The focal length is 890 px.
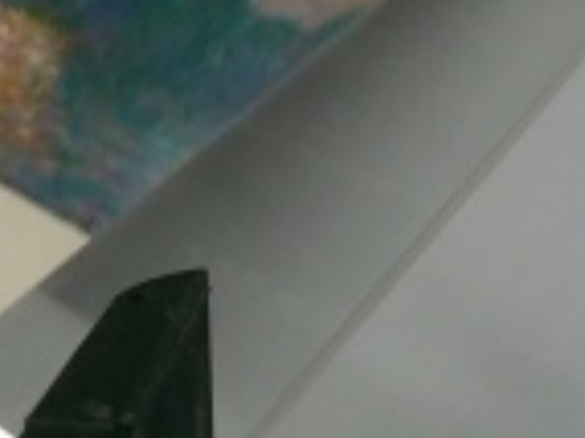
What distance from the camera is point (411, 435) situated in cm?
18.6

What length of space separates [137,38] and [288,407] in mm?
87

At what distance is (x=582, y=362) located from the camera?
19.2 cm

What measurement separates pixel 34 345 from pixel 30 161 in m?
0.059

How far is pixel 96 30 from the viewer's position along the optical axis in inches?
7.91

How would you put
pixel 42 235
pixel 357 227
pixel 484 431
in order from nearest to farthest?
1. pixel 42 235
2. pixel 484 431
3. pixel 357 227

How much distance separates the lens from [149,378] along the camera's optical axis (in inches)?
3.05

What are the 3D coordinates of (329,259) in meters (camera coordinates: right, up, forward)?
(0.009, -0.010, 0.216)

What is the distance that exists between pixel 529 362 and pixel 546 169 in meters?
0.055

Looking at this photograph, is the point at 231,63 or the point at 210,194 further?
the point at 210,194

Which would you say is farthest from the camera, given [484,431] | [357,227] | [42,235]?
[357,227]

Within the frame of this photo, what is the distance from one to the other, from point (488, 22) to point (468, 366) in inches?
4.35

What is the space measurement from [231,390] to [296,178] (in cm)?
6.2

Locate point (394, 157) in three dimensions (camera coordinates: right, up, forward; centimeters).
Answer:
(2.7, 1.6, 23.2)

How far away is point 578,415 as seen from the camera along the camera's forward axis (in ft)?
0.605

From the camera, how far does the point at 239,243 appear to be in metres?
0.222

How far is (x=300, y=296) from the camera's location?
0.211 metres

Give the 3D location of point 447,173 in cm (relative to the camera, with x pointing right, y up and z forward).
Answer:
(4.0, 1.1, 22.7)

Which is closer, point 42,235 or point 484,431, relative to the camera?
point 42,235

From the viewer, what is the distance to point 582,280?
0.204 m

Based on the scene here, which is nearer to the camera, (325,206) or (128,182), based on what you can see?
(128,182)

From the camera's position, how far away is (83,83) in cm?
18.7

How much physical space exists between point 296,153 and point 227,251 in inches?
1.36
